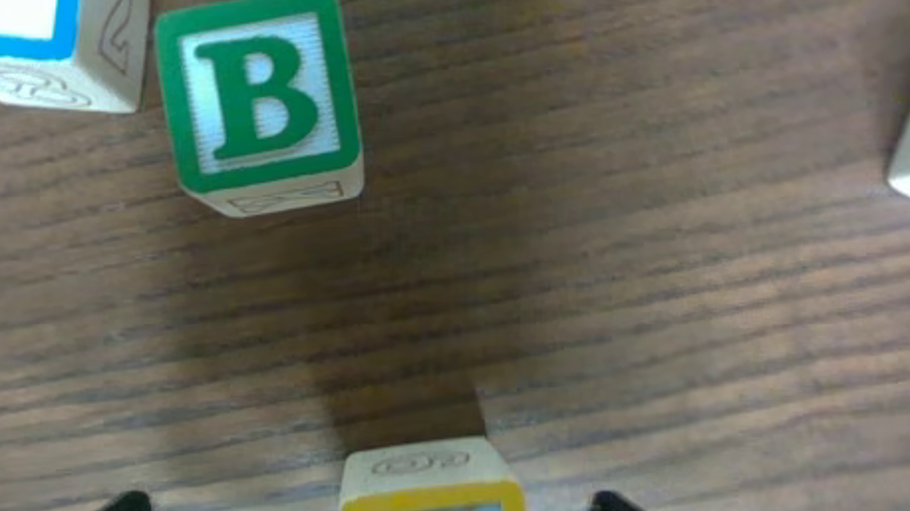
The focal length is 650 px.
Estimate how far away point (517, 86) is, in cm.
13.3
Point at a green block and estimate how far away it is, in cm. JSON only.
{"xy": [253, 58], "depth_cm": 10.3}
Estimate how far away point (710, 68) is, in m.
0.132
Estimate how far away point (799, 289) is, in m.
0.132
